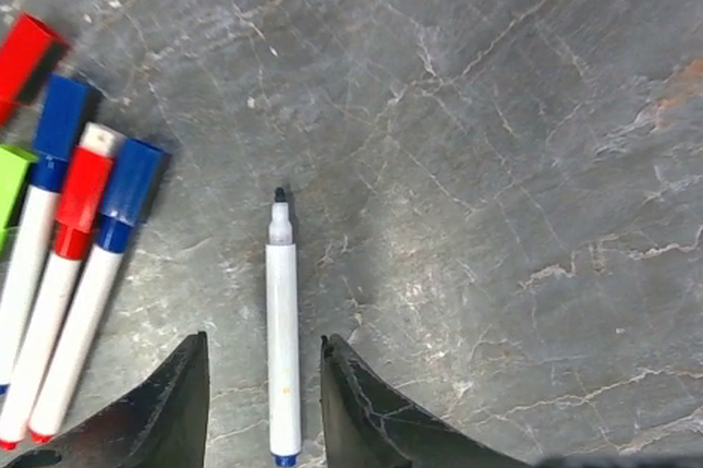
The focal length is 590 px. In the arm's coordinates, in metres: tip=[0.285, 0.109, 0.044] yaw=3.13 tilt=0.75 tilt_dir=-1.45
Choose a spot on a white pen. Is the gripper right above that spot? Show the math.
White pen: pixel (279, 252)
Where the gripper would land: (275, 329)
Error right in the image: about 0.001 m
Error up in the image: about 0.023 m
Image right, in the arm's axes = (cos(yaw), sin(yaw)) = (cos(3.13), sin(3.13)) = (-1.000, 0.012)
Image up, in the arm's axes = (-sin(yaw), cos(yaw)) = (-0.012, -1.000)
Move = error right * image right + error up * image up = 0.001 * (-1.000, 0.012) + 0.023 * (-0.012, -1.000) = (-0.001, -0.023) m
New position = tip + move = (0.285, 0.109) + (-0.001, -0.023) = (0.284, 0.086) m
Distance to move = sqrt((-0.001)^2 + (-0.023)^2) = 0.023 m
Lined up (within 0.02 m)? 0.023 >= 0.02, so no
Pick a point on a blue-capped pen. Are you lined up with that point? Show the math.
Blue-capped pen: pixel (140, 165)
Where the gripper would land: (275, 329)
Error right in the image: about -0.039 m
Error up in the image: about 0.049 m
Image right, in the arm's axes = (cos(yaw), sin(yaw)) = (cos(3.13), sin(3.13)) = (-1.000, 0.012)
Image up, in the arm's axes = (-sin(yaw), cos(yaw)) = (-0.012, -1.000)
Move = error right * image right + error up * image up = -0.039 * (-1.000, 0.012) + 0.049 * (-0.012, -1.000) = (0.038, -0.049) m
New position = tip + move = (0.285, 0.109) + (0.038, -0.049) = (0.323, 0.060) m
Distance to move = sqrt(0.038^2 + (-0.049)^2) = 0.062 m
Lined up (within 0.02 m)? 0.062 >= 0.02, so no
